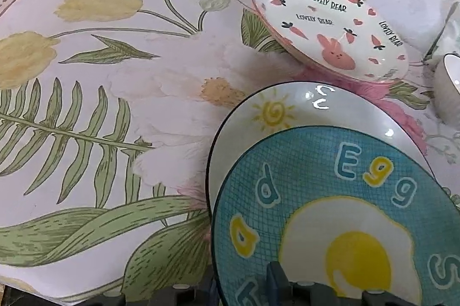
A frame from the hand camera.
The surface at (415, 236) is 1.7 inches above the tabletop.
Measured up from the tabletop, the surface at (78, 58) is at 0.0 inches.
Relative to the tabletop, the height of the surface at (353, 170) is 1.6 inches.
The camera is 8.1 inches above the tabletop.
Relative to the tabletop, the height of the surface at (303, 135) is 2.0 inches.
